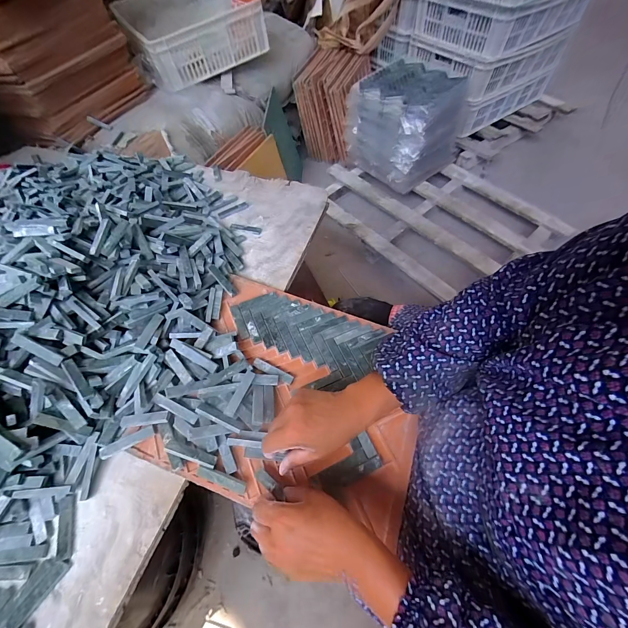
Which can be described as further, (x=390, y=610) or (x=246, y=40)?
(x=246, y=40)

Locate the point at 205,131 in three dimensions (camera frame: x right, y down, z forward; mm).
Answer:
(-347, -581, 990)

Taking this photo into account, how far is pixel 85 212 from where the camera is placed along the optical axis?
497 millimetres

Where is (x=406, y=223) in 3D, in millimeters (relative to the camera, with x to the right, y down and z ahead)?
(335, -326, 1121)

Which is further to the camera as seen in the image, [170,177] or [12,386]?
[170,177]

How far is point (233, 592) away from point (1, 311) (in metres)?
0.72

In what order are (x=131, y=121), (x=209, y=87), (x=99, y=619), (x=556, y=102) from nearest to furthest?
(x=99, y=619), (x=131, y=121), (x=209, y=87), (x=556, y=102)

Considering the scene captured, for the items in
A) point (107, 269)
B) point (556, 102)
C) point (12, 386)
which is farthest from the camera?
point (556, 102)

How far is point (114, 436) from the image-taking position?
1.299ft

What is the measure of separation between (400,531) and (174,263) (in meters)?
0.49

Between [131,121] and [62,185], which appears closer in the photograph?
[62,185]

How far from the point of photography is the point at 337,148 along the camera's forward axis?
1.49 metres

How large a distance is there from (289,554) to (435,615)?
0.13m

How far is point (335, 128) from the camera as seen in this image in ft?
4.61

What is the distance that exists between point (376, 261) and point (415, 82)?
2.095 ft

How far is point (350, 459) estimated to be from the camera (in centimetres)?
39.8

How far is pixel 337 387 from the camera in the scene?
17.44 inches

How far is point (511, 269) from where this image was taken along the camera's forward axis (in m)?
0.33

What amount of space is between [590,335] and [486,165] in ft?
4.59

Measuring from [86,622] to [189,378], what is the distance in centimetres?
25.7

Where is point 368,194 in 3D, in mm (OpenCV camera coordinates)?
(216, -476, 1238)

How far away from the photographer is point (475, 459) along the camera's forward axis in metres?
0.33

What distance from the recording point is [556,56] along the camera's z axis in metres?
1.24
